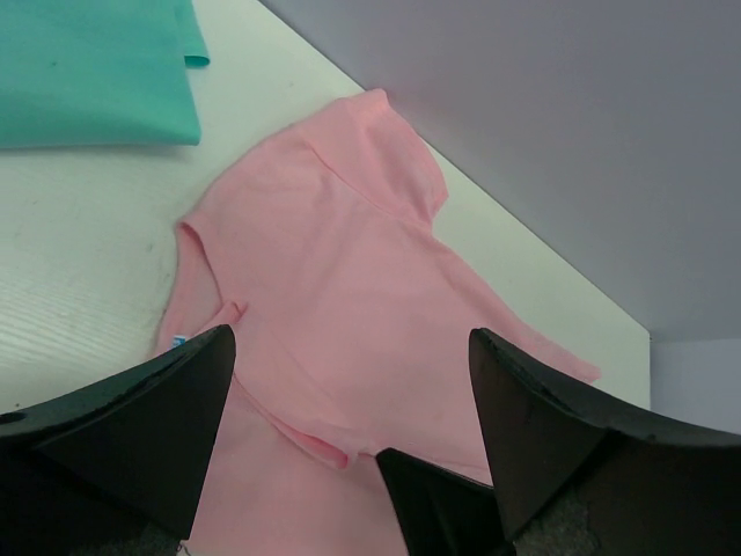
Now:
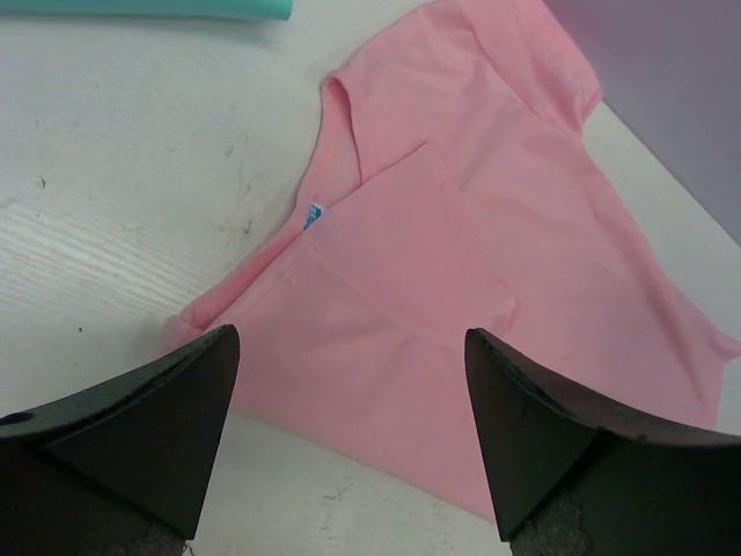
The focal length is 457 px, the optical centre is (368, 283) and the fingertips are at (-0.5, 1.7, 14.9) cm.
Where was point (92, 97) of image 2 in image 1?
[30, 212]
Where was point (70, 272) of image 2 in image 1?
[8, 356]
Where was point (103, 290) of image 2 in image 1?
[40, 369]
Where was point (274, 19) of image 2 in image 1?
[182, 144]
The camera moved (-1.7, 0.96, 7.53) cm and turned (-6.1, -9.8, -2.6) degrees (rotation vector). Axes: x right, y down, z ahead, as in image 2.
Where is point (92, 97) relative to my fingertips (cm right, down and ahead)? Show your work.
Match in image 1: (30, 212)
Lens distortion: small
Corrected for the turn = (30, 212) rotated by (6.1, 9.8, 2.6) degrees = (137, 158)
Shift in y = 158 − 97 = 61 px
Pixels from centre = 158 − 283 = -125 px
Depth = (focal length × move down − pixels from centre × move ahead) ÷ shift = (457 × 0.96 − (-125) × 7.53) ÷ 61 = (438.72 − (-941.25)) ÷ 61 = 1379.97 ÷ 61 = 22.6 cm
Right of the camera ≈ -13.9 cm
Down from the camera ≈ -9.3 cm
From the fingertips = (right, down, depth) − fingertips = (-13.9, -9.3, 22.6) − (-0.5, 1.7, 14.9) = (-13.4, -11.0, 7.7) cm
Would closing now pinch that exact spot? no
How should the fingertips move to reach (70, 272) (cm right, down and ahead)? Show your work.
Match in image 1: (8, 356)
Lens distortion: small
Corrected for the turn = (8, 356) rotated by (6.1, 9.8, 2.6) degrees = (122, 289)
Shift in x = 122 − 70 = 52 px
Pixels from centre = 122 − 368 = -246 px
Depth = (focal length × move right − pixels from centre × move ahead) ÷ shift = (457 × (-1.7) − (-246) × 7.53) ÷ 52 = (-776.9 − (-1852.38)) ÷ 52 = 1075.48 ÷ 52 = 20.7 cm
Right of the camera ≈ -13.7 cm
Down from the camera ≈ -0.5 cm
From the fingertips = (right, down, depth) − fingertips = (-13.7, -0.5, 20.7) − (-0.5, 1.7, 14.9) = (-13.2, -2.2, 5.8) cm
Would closing now pinch that exact spot? no
